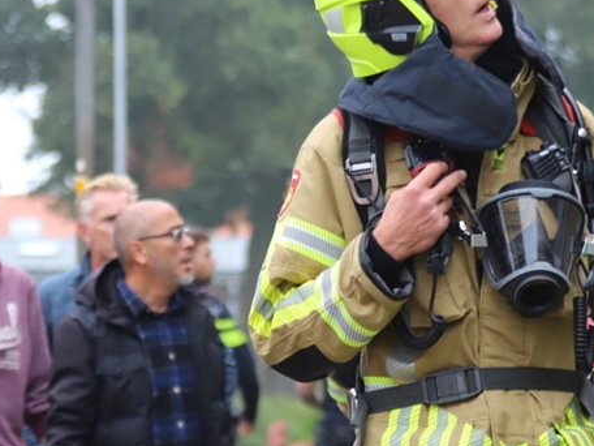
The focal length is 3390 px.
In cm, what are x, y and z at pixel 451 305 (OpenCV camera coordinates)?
(29, 16, 647)

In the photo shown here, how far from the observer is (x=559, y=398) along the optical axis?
21.4 feet

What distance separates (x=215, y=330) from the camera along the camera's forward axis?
40.0 ft

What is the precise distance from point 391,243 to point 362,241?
0.10 meters

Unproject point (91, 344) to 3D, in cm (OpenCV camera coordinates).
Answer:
(-71, 42, 1177)

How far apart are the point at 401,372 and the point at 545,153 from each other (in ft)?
1.68

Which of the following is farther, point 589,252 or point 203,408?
point 203,408

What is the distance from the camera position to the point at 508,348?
6464mm

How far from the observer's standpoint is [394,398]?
6544 millimetres

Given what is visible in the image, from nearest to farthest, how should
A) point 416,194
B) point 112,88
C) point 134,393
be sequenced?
point 416,194 < point 134,393 < point 112,88

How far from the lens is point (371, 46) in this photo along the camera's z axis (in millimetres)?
6691

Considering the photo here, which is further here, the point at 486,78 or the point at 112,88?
the point at 112,88

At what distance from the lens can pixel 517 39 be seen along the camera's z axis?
6786 millimetres

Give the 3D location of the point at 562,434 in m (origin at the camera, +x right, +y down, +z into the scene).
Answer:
(0.50, 0.40, 6.44)

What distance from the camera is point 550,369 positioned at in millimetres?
6531

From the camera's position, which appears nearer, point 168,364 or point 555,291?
point 555,291

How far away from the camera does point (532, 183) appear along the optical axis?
644 cm

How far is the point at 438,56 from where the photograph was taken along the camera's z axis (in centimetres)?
647

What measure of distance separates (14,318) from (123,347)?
1.03 meters

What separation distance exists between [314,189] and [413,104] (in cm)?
36

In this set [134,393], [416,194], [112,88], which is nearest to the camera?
[416,194]

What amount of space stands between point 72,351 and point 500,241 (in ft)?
17.9

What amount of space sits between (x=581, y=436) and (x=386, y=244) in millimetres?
572
